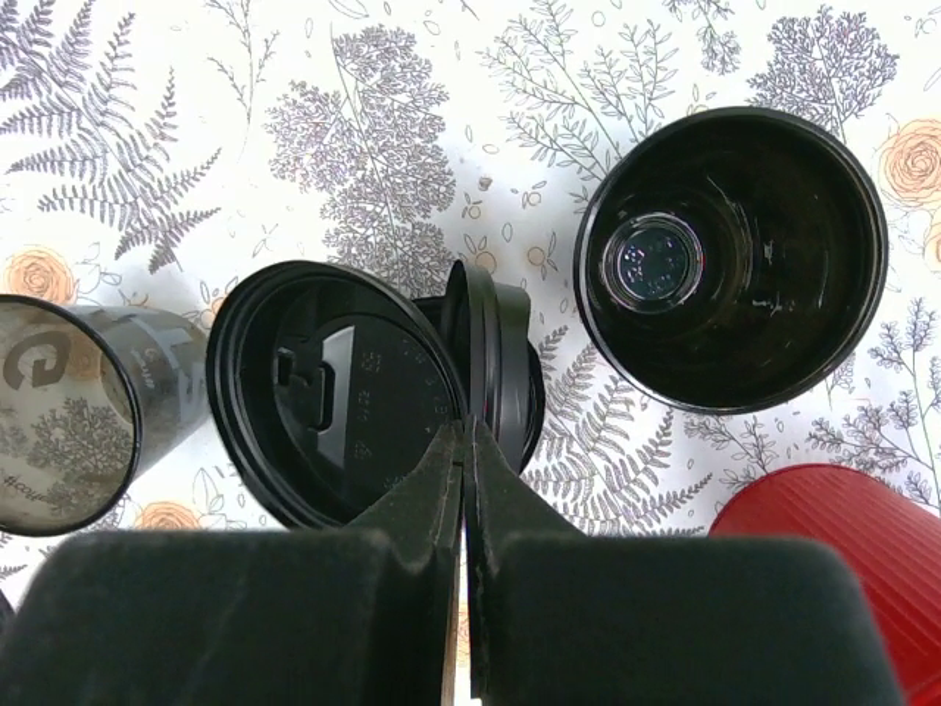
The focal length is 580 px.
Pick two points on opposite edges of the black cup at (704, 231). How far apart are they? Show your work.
Physical span ≈ 8.9 cm
Opposite edges: (628, 155), (837, 364)
Span in the image = √((837 − 628)² + (364 − 155)²) = 296 px
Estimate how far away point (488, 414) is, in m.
0.15
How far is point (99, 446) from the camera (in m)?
0.30
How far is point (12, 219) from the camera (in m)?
0.29
